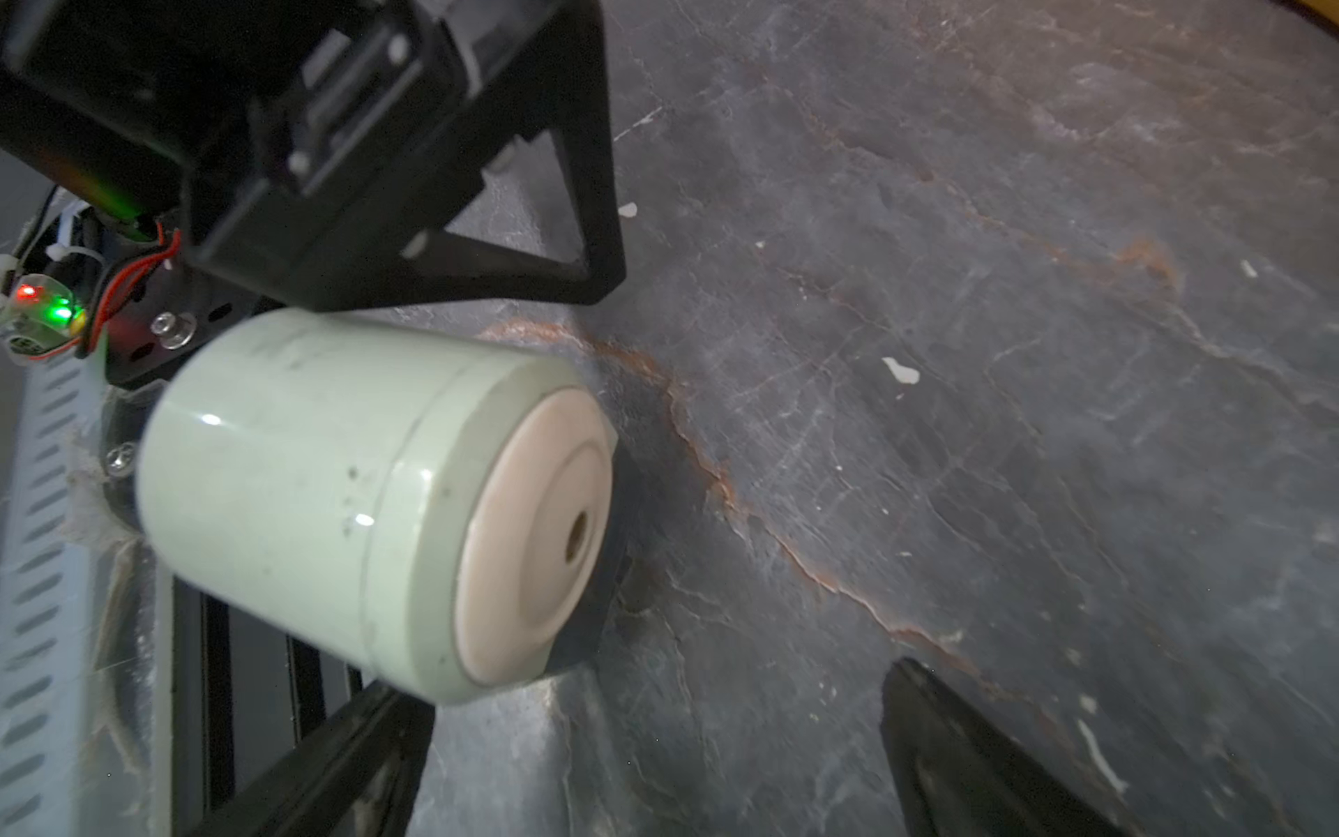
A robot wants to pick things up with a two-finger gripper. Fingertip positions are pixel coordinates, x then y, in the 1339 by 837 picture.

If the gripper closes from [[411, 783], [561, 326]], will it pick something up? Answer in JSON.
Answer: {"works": true}

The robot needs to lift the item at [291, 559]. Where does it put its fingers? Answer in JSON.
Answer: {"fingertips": [[334, 700], [501, 330]]}

